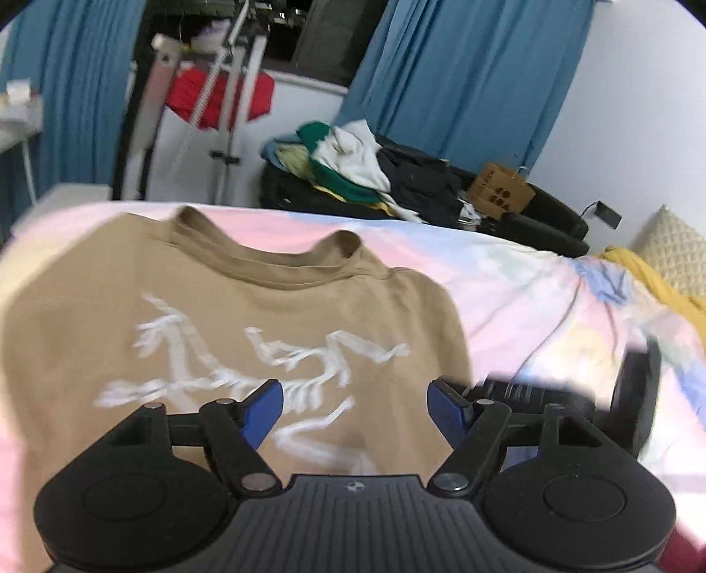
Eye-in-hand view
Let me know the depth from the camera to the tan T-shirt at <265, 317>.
30.5 cm

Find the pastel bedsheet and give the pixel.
<530, 286>

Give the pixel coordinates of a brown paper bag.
<499, 194>

